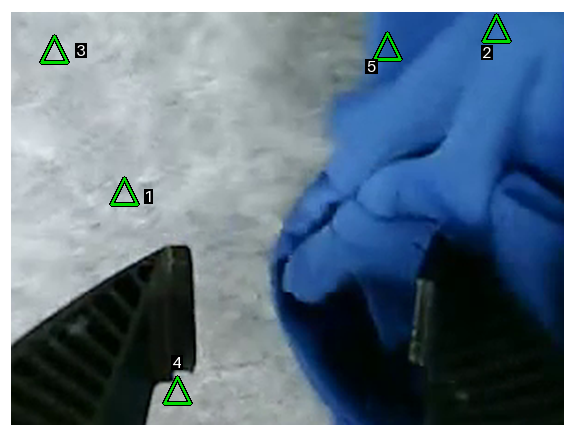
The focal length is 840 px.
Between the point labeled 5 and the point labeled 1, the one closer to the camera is the point labeled 5.
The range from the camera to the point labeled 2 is 10.5 cm.
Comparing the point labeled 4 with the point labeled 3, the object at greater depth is the point labeled 4.
